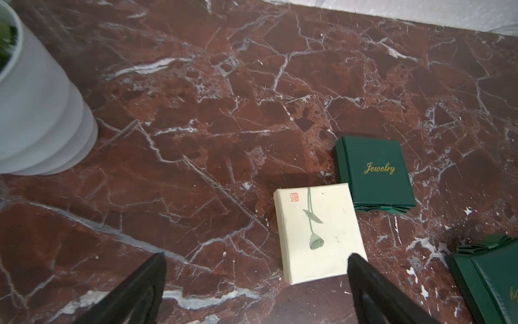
Can you tell whether the cream lift-off lid box is broader than 2 in?
yes
what is distance of the cream lift-off lid box to the camera
7.7 in
